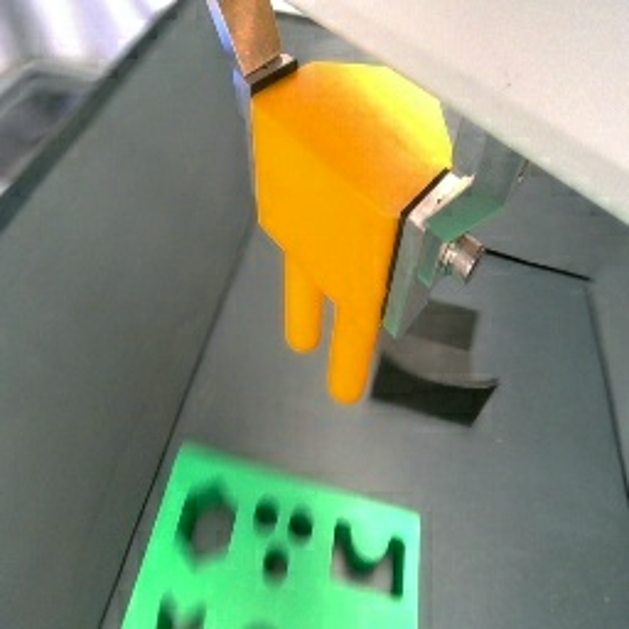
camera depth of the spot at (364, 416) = 17.5 inches.
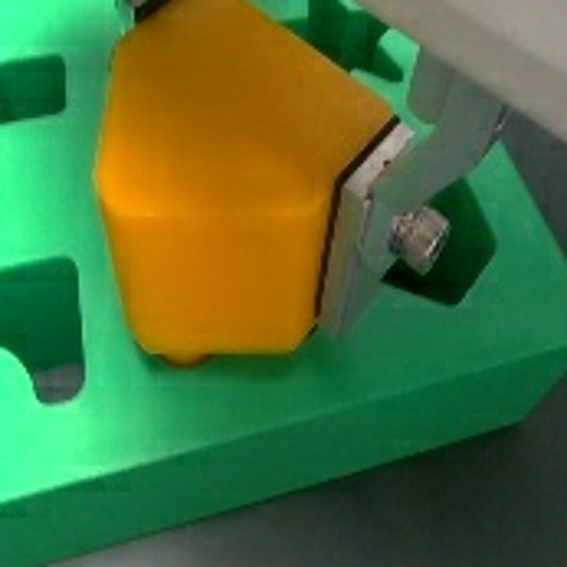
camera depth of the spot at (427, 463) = 7.6 inches.
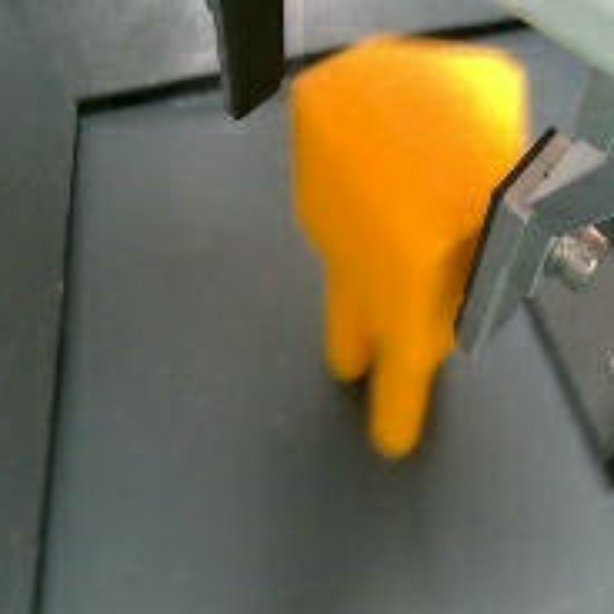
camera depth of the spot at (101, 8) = 11.7 inches.
